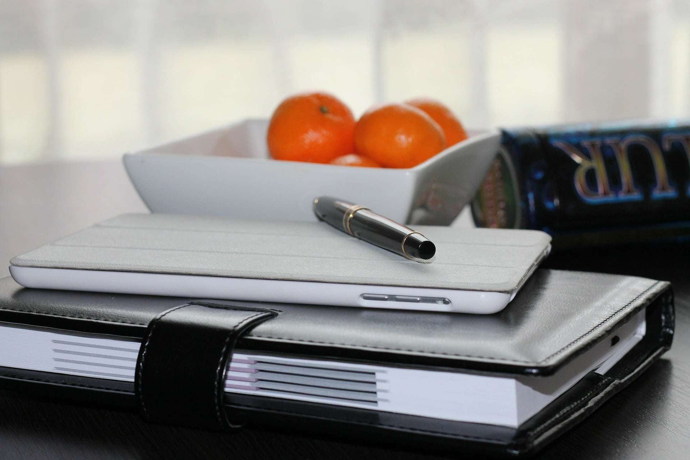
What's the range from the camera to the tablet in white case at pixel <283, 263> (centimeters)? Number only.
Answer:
49.2
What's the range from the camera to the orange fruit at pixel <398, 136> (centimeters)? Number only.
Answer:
61.4
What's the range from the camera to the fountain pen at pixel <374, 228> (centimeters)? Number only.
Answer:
51.6
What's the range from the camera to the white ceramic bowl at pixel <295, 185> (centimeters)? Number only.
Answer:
61.0
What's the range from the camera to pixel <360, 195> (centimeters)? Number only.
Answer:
59.5
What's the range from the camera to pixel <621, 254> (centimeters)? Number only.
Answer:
67.4
